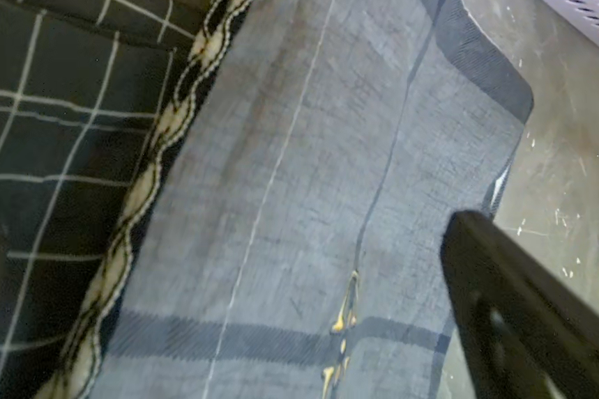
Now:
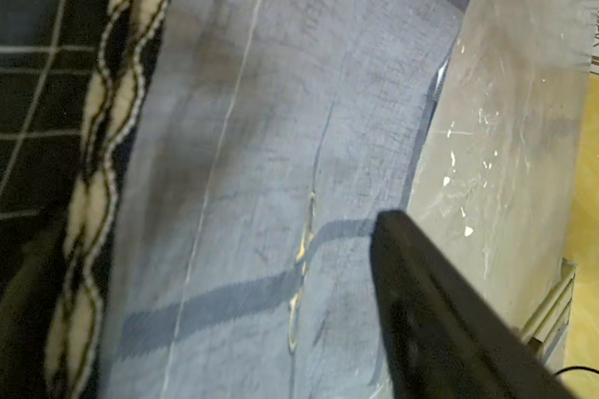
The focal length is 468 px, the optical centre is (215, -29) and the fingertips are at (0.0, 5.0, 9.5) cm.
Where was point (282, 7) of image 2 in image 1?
[332, 82]
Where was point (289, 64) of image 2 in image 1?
[334, 134]
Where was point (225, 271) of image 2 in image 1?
[263, 310]
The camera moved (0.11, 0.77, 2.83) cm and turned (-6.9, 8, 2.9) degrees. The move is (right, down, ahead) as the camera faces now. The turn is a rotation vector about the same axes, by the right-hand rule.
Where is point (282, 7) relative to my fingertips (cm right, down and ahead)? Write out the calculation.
In image 1: (332, 82)
Lens distortion: small, but non-square pixels can throw off triangulation
Estimated depth ≈ 12.5 cm
Right of the camera = (x - centre x) * depth / focal length = (282 - 215) * 12.5 / 468 = 1.8 cm
Down from the camera = (y - centre y) * depth / focal length = (7 - (-29)) * 12.5 / 468 = 1.0 cm
Offset = (right, down, depth) - fingertips = (1.8, 1.0, 12.5) - (0.0, 5.0, 9.5) = (1.8, -4.0, 3.0) cm
Between the fingers? no
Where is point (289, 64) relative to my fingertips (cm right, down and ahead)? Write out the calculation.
In image 1: (334, 134)
Lens distortion: small, but non-square pixels can throw off triangulation
Estimated depth ≈ 13.2 cm
Right of the camera = (x - centre x) * depth / focal length = (289 - 215) * 13.2 / 468 = 2.1 cm
Down from the camera = (y - centre y) * depth / focal length = (64 - (-29)) * 13.2 / 468 = 2.6 cm
Offset = (right, down, depth) - fingertips = (2.1, 2.6, 13.2) - (0.0, 5.0, 9.5) = (2.1, -2.4, 3.7) cm
Between the fingers? no
